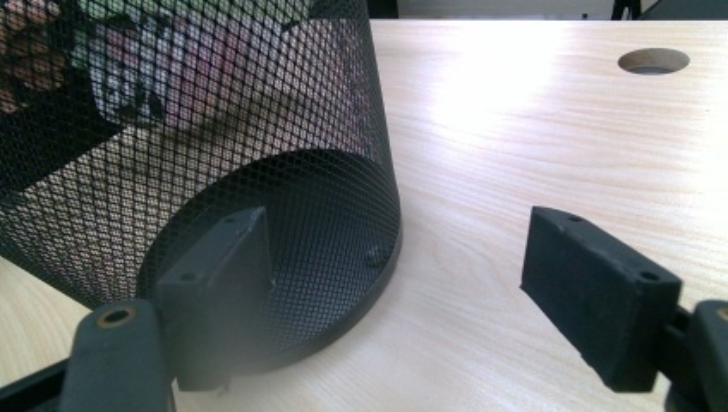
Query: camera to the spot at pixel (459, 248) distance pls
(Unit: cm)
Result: 23.3cm.
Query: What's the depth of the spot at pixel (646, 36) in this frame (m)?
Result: The spot at pixel (646, 36) sits about 0.354m away.
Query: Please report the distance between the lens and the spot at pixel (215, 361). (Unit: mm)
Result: It's roughly 70mm from the lens.
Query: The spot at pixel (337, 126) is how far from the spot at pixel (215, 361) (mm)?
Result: They're about 119mm apart.
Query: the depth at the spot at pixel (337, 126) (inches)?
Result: The spot at pixel (337, 126) sits about 6.6in away.
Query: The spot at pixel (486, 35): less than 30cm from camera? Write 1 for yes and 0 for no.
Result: 0
